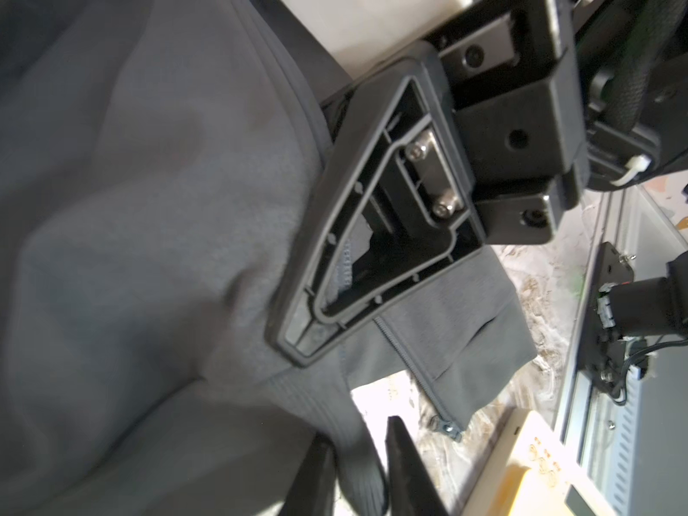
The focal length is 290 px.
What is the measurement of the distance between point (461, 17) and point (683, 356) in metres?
0.63

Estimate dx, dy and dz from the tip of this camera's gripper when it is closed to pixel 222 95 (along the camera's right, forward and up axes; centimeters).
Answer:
(-4.2, 0.2, 10.2)

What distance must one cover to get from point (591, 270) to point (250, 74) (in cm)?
47.4

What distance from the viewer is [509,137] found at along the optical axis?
83 mm

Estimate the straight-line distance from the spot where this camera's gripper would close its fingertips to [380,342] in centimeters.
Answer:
13.4

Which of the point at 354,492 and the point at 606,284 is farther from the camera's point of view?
the point at 606,284

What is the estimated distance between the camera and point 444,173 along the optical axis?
0.292ft

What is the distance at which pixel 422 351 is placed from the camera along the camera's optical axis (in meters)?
0.23

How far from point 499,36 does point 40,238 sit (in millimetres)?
125

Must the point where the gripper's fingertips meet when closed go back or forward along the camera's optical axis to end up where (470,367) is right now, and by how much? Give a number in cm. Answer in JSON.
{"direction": "forward", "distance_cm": 15.8}

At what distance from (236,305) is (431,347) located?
0.648ft

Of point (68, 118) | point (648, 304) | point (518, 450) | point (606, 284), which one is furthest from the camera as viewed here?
point (606, 284)

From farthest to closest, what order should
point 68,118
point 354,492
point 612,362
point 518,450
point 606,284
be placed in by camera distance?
1. point 606,284
2. point 612,362
3. point 518,450
4. point 68,118
5. point 354,492

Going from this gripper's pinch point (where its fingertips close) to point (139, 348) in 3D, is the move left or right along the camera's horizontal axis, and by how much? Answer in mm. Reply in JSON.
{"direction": "left", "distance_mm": 65}

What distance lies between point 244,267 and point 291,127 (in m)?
0.04

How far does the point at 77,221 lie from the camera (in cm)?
7.8

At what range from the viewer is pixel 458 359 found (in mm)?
246

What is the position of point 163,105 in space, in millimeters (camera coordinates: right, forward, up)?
(-55, 94, 43)

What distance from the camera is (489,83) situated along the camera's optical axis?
8.3 cm

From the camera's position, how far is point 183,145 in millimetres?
87

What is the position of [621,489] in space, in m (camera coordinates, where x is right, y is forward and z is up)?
(0.312, 0.292, -0.242)

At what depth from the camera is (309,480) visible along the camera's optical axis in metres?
0.07

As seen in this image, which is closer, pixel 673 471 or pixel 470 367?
pixel 470 367

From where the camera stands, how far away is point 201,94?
3.71 inches

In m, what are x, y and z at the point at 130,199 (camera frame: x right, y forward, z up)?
(-0.055, 0.079, 0.014)

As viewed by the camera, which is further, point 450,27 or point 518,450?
point 518,450

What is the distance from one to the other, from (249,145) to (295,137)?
0.01 metres
